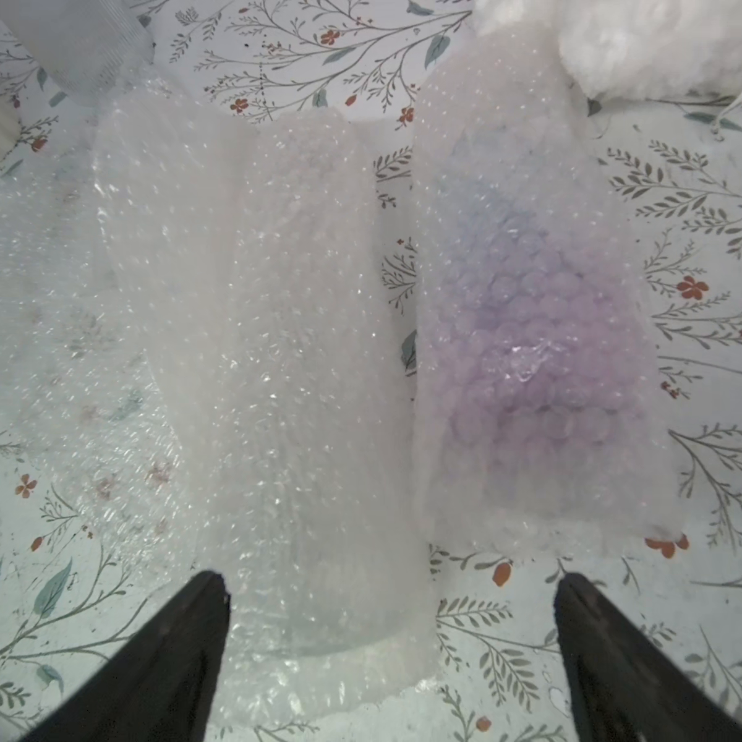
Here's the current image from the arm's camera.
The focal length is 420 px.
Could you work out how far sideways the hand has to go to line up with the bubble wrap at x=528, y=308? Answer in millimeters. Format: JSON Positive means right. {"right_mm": 47}
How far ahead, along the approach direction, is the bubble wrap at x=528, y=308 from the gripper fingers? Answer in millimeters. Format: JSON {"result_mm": 75}
